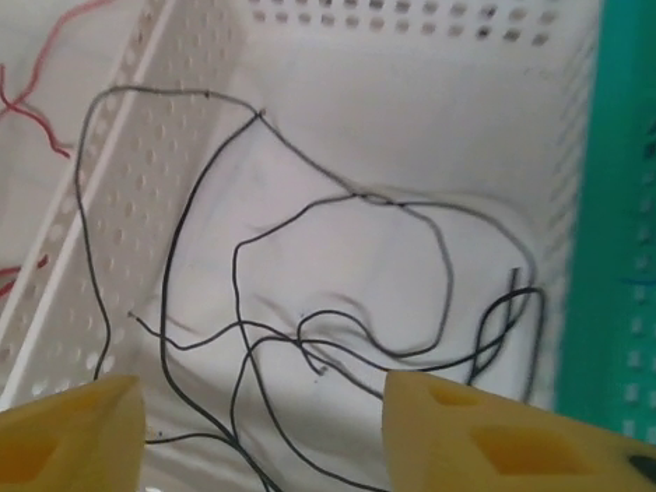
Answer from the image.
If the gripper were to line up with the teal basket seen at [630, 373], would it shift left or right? right
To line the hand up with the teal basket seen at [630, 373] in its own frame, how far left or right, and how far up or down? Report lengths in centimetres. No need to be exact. 16 to the right; 10 down
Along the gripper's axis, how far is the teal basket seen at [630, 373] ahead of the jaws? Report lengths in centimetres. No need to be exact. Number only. 11
